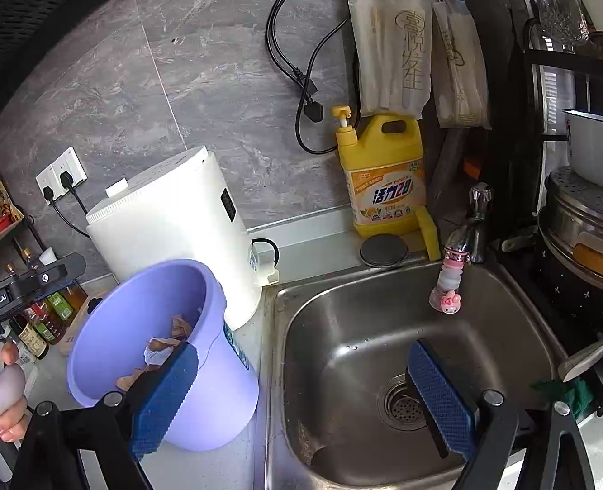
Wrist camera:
the point at (301, 272) / the point at (467, 69) distance (cm) = 45
Euclidean the point at (229, 415)–the point at (109, 201) (cm) = 31
distance from camera to the point at (301, 272) (cm) = 49
the point at (229, 415) depth from viewpoint (cm) = 24
farther from camera (the point at (404, 129) vs the point at (109, 201)) = point at (404, 129)
depth of the point at (467, 69) (cm) = 31
measured depth of the point at (276, 454) (cm) = 24
the point at (404, 129) / the point at (276, 454) distance (cm) = 50
